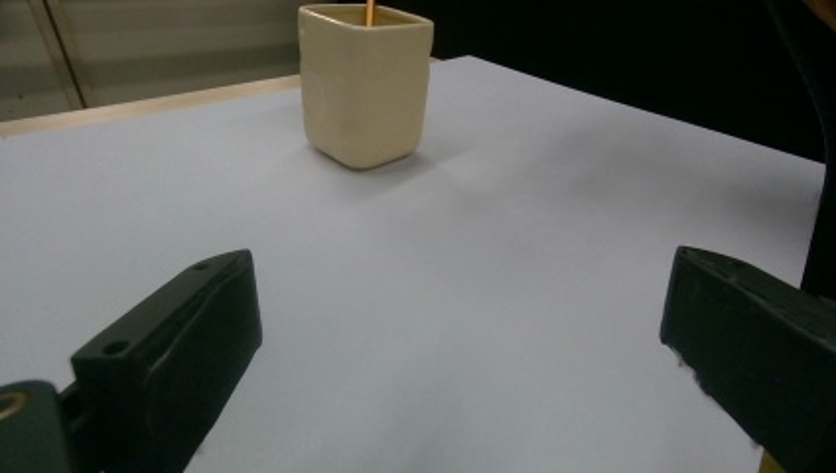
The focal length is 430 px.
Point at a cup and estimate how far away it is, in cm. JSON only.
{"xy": [363, 67], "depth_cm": 29.3}
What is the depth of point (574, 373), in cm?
20.7
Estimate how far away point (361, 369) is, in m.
0.196
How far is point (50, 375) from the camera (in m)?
0.177
